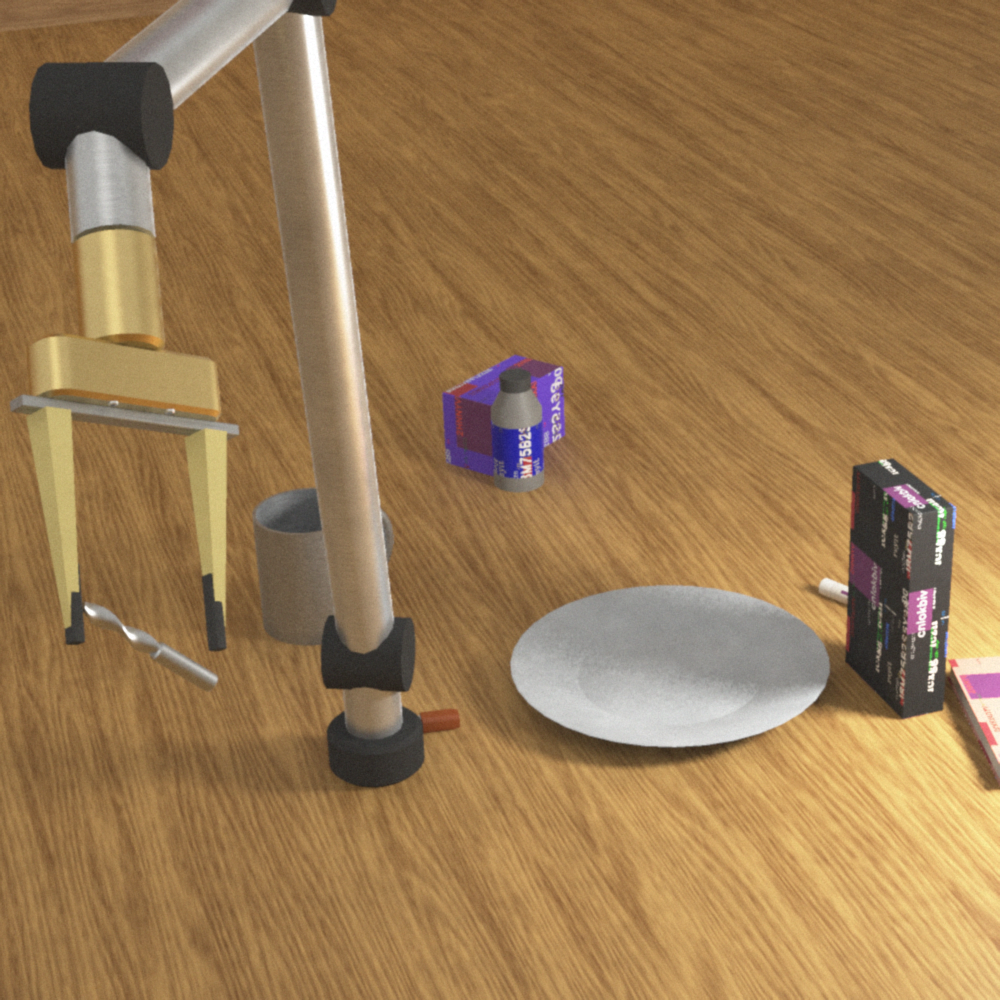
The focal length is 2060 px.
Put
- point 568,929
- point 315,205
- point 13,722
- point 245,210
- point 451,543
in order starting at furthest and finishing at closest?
point 245,210 > point 451,543 > point 13,722 > point 568,929 > point 315,205

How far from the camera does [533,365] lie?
6.772 feet

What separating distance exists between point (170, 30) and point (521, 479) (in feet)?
3.01

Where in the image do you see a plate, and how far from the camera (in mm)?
[670,666], 1662 mm

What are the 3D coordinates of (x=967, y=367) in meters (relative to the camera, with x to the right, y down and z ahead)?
(0.503, -0.143, 2.212)

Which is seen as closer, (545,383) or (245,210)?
(545,383)

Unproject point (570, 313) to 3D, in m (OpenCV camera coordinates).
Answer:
(0.083, -0.218, 2.408)

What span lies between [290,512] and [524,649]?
246 millimetres

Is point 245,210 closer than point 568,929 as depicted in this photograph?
No

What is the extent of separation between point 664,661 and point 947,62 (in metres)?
2.01

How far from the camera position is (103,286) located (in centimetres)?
103.0

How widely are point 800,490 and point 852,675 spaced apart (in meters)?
0.34

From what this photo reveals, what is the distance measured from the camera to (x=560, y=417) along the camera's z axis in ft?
6.82

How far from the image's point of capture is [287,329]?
239.8 centimetres

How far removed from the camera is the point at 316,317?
1.33 m

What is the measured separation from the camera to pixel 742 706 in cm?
160.3

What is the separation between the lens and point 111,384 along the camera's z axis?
101.3 cm

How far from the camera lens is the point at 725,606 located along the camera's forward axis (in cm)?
172.7
